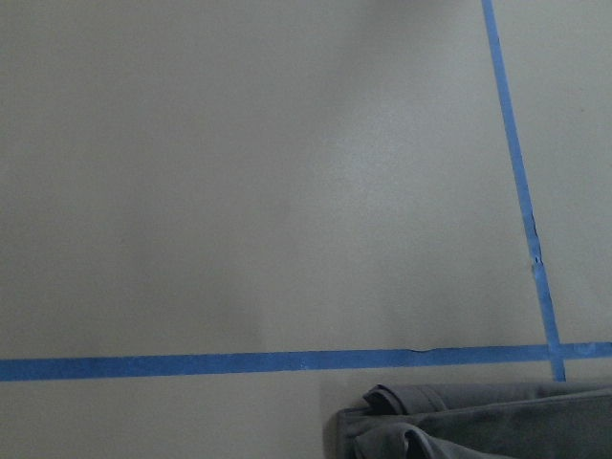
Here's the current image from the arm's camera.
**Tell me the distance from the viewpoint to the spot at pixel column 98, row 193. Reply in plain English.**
In this image, the depth of the spot at pixel column 98, row 193 is roughly 24 cm.

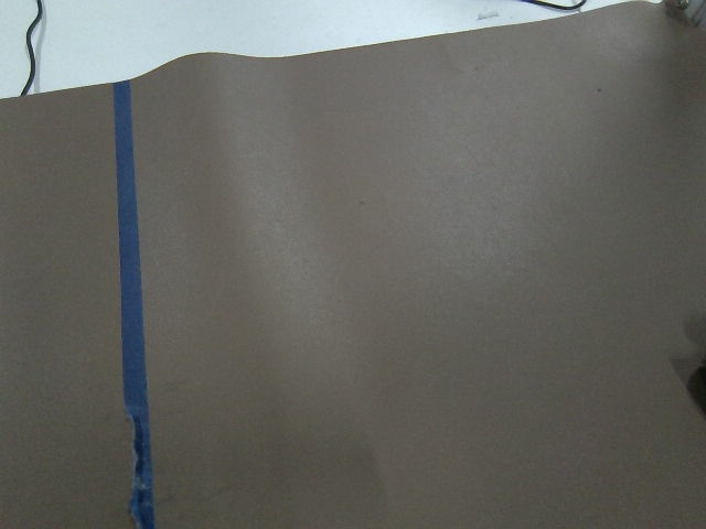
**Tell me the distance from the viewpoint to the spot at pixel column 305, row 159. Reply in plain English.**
In this image, the depth of the spot at pixel column 305, row 159 is roughly 29 cm.

